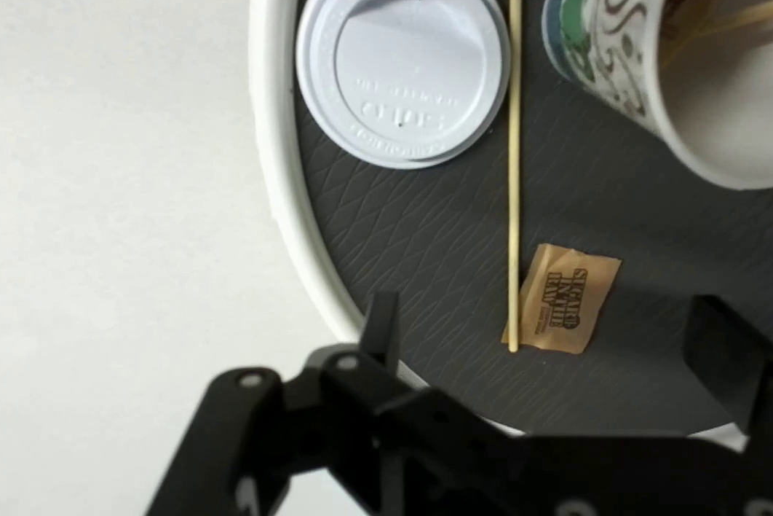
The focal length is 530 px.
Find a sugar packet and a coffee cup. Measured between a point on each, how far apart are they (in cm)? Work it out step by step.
Sugar packet: pixel (572, 297), depth ≈ 28.8 cm
Coffee cup: pixel (765, 115), depth ≈ 17.3 cm
Offset across the image ≈ 7.6 cm
Depth offset = 28.8 − 17.3 = 11.5 cm
Distance = √(offset across the image² + depth offset²) = √(7.6² + 11.5²) = 13.8 cm
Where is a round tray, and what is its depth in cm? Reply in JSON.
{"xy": [277, 138], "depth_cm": 23.1}
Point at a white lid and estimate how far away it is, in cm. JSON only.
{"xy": [405, 72], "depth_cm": 21.6}
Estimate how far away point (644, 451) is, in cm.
9.2
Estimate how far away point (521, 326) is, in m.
0.29
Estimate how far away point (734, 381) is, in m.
0.13
